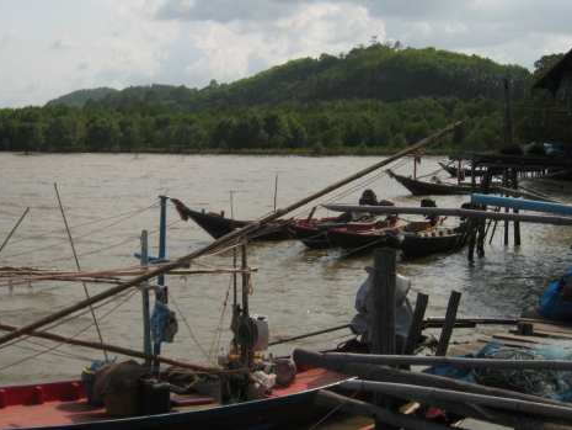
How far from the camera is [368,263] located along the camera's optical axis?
2269cm

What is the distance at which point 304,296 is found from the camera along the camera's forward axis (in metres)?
18.7

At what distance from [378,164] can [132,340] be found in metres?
7.73

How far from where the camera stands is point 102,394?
891cm

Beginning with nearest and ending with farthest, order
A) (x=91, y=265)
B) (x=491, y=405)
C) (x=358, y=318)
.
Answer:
(x=491, y=405)
(x=358, y=318)
(x=91, y=265)

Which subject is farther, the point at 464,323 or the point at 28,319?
the point at 28,319

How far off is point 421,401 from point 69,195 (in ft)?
119

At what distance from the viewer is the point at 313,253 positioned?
2409cm

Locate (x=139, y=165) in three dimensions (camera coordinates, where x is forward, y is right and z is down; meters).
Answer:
(69.74, -12.06, -4.06)

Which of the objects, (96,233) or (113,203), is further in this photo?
(113,203)

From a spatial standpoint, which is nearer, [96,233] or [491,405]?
[491,405]

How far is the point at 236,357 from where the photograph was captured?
9.66 meters

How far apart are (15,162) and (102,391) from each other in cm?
6602

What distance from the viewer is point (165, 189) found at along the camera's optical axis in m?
46.3

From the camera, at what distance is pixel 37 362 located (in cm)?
1352

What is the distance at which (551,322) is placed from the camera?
9516 mm

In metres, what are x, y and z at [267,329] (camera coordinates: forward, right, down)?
(9.69, -0.21, 1.30)

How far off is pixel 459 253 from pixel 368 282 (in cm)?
1505

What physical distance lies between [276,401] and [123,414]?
172cm

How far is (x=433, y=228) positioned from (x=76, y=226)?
40.2 ft

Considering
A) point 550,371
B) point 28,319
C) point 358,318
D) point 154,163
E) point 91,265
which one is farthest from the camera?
point 154,163

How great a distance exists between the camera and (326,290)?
1947 centimetres

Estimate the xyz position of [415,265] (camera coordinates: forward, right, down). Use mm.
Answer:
(22902, 3452, 1349)
